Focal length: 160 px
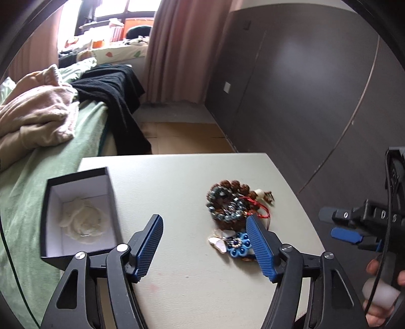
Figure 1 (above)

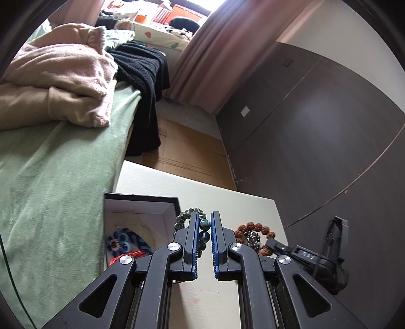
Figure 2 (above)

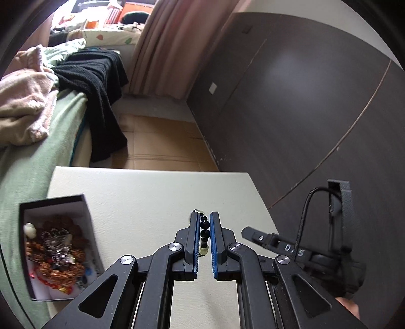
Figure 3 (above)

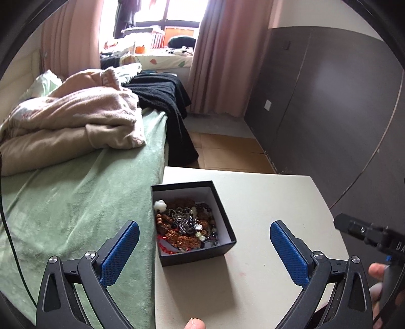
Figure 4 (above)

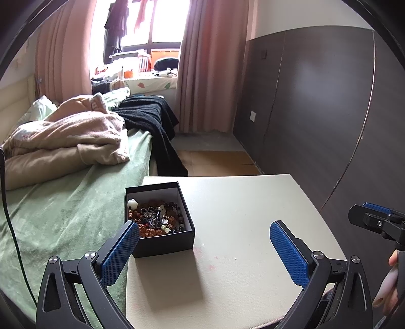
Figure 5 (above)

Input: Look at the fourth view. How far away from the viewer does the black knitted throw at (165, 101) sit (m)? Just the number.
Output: 0.601
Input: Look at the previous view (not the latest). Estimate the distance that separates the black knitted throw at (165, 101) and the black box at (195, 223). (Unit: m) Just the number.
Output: 0.559
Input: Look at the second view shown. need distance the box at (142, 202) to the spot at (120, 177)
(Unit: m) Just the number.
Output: 0.086
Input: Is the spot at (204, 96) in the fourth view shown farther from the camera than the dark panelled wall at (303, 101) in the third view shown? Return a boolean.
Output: True
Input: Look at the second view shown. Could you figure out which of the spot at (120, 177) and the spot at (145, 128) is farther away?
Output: spot at (145, 128)
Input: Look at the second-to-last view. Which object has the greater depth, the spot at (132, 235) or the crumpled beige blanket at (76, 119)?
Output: crumpled beige blanket at (76, 119)
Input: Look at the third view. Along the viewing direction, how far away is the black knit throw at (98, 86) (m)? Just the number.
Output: 0.429
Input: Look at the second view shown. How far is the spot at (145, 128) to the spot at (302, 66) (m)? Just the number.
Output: 1.152
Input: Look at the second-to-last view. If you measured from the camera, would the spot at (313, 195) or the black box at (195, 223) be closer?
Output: black box at (195, 223)
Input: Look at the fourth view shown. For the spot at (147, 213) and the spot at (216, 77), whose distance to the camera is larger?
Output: spot at (216, 77)
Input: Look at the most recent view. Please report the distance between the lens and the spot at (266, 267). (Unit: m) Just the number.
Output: 0.218
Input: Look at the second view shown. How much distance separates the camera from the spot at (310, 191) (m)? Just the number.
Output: 0.641
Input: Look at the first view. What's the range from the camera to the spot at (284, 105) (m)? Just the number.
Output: 0.659
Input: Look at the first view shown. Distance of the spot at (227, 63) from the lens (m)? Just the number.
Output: 1.090
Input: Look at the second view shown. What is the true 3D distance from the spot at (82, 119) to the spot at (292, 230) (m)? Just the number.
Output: 0.923
